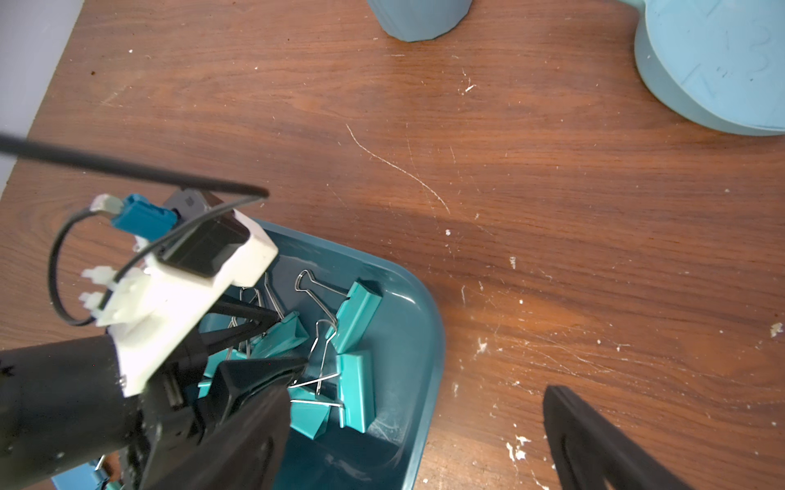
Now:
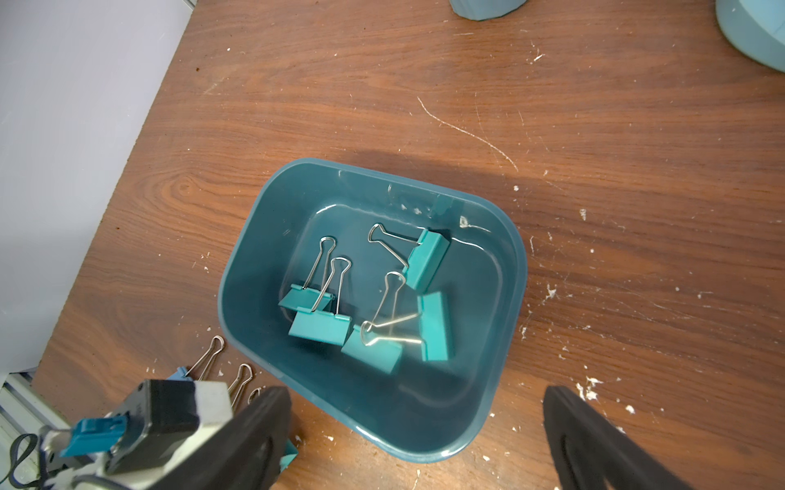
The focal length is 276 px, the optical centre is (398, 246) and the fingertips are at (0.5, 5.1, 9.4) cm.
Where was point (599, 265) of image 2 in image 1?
[528, 317]
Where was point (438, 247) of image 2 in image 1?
[368, 303]
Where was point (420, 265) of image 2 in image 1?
[349, 321]
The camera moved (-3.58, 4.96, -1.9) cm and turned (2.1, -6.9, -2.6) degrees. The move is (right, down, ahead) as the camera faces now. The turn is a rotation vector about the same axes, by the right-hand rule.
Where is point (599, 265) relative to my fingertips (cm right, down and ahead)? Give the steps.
In image 1: (528, 317)
Lens distortion: small
Without the rotation = (528, 317) rotated by (-2.1, 6.9, 2.6) degrees = (569, 340)
Disparity in y = 340 − 265 = 75 px
Pixels from centre = 340 − 246 = 94 px
Depth = (focal length × move down − pixels from centre × move ahead) ÷ disparity = (276 × 4.96 − 94 × (-1.9)) ÷ 75 = (1368.96 − (-178.6)) ÷ 75 = 1547.56 ÷ 75 = 20.6 cm
Right of the camera = (x − centre x) × depth ÷ focal length = (599 − 398) × 20.6 ÷ 276 = 15.0 cm
Down from the camera = (y − centre y) × depth ÷ focal length = (265 − 246) × 20.6 ÷ 276 = 1.4 cm
From the fingertips = (right, down, depth) − fingertips = (15.0, 1.4, 20.6) − (0.5, 5.1, 9.4) = (14.5, -3.7, 11.2) cm
Between the fingers? no
